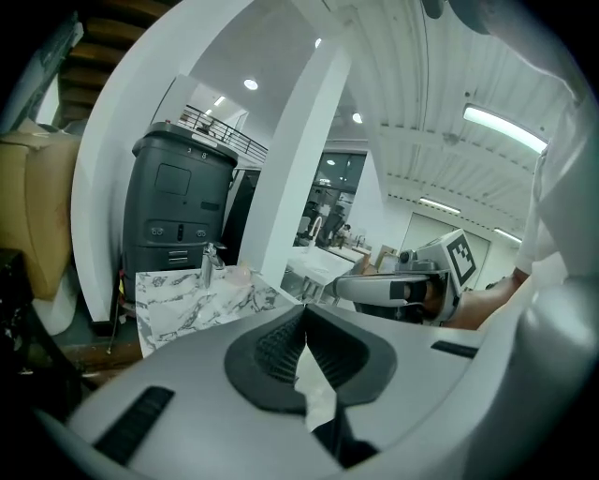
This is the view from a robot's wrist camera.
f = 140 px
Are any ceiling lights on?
Yes, several are lit.

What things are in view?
In view are a gripper, a faucet on a veined countertop, a large dark cabinet-like unit, a white pillar, a black-and-white square marker, part of a person's arm, a railing and ceiling lights.

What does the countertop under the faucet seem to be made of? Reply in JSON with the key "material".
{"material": "marble or marble-look surface"}

Less than 10 m between the lens and pixel (372, 226)? Yes or no?
yes

Identify whichever of the spot seen at (234, 272) and pixel (401, 235) lies farther from the camera.
pixel (401, 235)

